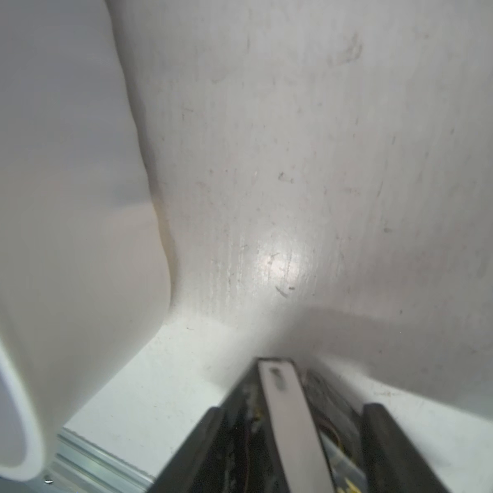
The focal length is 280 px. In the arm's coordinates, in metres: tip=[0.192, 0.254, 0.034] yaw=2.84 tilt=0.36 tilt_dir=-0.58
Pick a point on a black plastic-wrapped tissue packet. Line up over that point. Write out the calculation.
Black plastic-wrapped tissue packet: at (284, 426)
Spot straight below the gripper: (283, 414)
Offset right in the image: about 0.005 m
Offset up in the image: about 0.015 m, ignoring height (the point only appears below the landing spot because of the viewpoint)
Image right, in the arm's axes = (cos(yaw), sin(yaw)) = (cos(2.84), sin(2.84)) = (-0.955, 0.297)
Image up, in the arm's axes = (-sin(yaw), cos(yaw)) = (-0.297, -0.955)
Move = offset right * image right + offset up * image up = 0.005 * (-0.955, 0.297) + 0.015 * (-0.297, -0.955) = (-0.009, -0.013) m
New position = tip + move = (0.192, 0.254) + (-0.009, -0.013) = (0.183, 0.241) m
Length of the move = sqrt((-0.009)^2 + (-0.013)^2) = 0.016 m
Lined up already (within 0.02 m)? 0.016 < 0.02, so yes
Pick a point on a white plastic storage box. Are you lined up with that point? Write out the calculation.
White plastic storage box: at (43, 192)
Spot straight below the gripper: (283, 414)
Offset right in the image: about -0.053 m
Offset up in the image: about 0.070 m
Image right, in the arm's axes = (cos(yaw), sin(yaw)) = (cos(2.84), sin(2.84)) = (-0.955, 0.297)
Image up, in the arm's axes = (-sin(yaw), cos(yaw)) = (-0.297, -0.955)
Move = offset right * image right + offset up * image up = -0.053 * (-0.955, 0.297) + 0.070 * (-0.297, -0.955) = (0.030, -0.083) m
New position = tip + move = (0.192, 0.254) + (0.030, -0.083) = (0.222, 0.171) m
Length of the move = sqrt(0.030^2 + (-0.083)^2) = 0.088 m
Lined up (within 0.02 m)? 0.088 >= 0.02, so no
